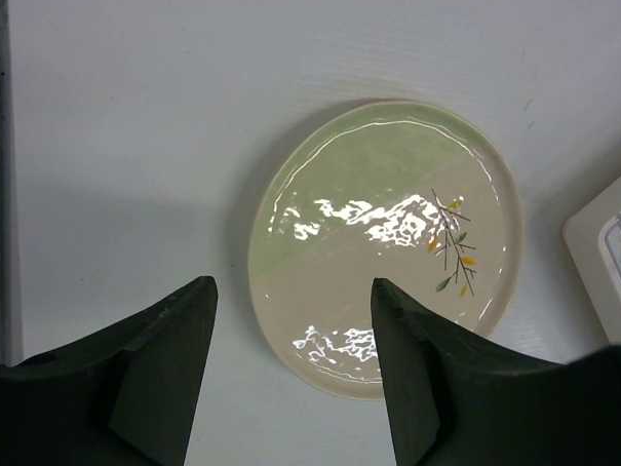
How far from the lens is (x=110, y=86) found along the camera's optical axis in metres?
0.23

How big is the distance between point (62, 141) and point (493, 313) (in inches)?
12.53

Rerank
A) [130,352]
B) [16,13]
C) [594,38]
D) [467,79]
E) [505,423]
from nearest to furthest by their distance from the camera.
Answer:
[505,423], [130,352], [16,13], [467,79], [594,38]

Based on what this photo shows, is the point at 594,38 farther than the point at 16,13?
Yes

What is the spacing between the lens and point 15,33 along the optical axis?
212 millimetres

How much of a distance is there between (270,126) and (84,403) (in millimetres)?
216

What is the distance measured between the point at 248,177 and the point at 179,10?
103 mm

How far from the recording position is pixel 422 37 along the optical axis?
0.28 meters

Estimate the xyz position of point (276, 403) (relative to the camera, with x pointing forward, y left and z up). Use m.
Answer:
(0.295, 0.025, -0.128)

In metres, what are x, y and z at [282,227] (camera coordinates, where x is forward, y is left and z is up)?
(0.255, 0.018, 0.003)

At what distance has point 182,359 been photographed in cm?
11.1

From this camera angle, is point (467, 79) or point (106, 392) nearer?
point (106, 392)

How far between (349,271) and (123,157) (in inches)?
6.26

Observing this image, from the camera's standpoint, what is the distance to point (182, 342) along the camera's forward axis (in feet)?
0.36

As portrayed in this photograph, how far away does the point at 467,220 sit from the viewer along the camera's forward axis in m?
0.29

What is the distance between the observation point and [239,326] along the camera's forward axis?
0.28 metres

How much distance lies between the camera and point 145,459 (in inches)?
3.39
